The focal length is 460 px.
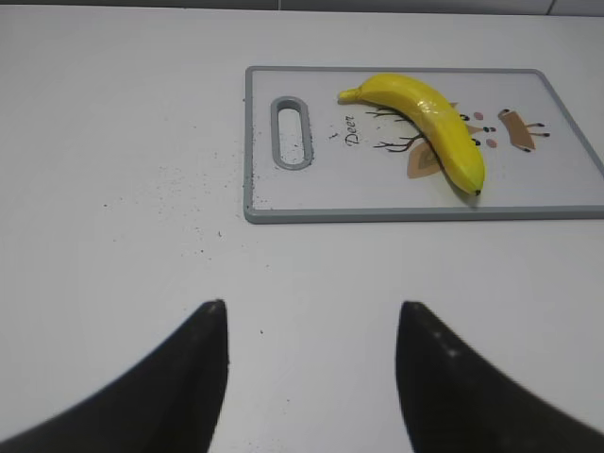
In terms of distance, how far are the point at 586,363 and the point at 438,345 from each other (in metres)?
0.32

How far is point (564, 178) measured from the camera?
17.89 inches

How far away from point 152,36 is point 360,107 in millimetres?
286

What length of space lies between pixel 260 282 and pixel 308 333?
0.188ft

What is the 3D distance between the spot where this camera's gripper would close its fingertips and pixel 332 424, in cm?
21.8

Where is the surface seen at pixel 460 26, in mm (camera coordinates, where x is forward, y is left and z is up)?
(626, -209, 250)

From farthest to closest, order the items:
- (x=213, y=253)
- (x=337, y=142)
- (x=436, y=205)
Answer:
1. (x=337, y=142)
2. (x=436, y=205)
3. (x=213, y=253)

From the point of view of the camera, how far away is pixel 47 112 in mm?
490

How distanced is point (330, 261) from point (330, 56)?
11.84 inches

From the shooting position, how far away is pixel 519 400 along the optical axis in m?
0.07

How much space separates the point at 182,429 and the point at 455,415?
48mm

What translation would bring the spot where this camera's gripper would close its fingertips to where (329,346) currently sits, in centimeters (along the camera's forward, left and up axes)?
(22.2, -1.7, -6.6)

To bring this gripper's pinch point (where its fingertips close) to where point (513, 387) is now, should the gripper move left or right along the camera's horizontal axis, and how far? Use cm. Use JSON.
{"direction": "right", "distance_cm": 3.4}

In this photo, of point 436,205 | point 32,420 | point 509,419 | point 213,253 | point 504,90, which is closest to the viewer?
point 509,419

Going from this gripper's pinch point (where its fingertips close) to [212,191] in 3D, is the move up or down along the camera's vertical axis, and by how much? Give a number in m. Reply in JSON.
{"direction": "up", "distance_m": 0.053}

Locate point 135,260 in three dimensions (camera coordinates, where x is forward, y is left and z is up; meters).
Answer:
(0.383, 0.139, -0.038)

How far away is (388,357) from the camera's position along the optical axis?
33.9 centimetres

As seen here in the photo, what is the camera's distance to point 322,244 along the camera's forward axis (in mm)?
399

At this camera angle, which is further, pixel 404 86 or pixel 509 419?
pixel 404 86

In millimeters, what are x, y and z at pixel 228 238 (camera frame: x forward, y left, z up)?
(400, 65, -22)

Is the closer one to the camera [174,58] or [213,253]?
[213,253]

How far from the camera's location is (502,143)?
48.2cm

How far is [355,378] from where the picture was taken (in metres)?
0.33

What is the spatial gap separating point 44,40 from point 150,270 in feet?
1.24

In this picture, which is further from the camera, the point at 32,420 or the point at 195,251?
the point at 195,251

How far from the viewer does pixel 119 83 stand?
526 mm

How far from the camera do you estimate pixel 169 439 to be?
0.246ft
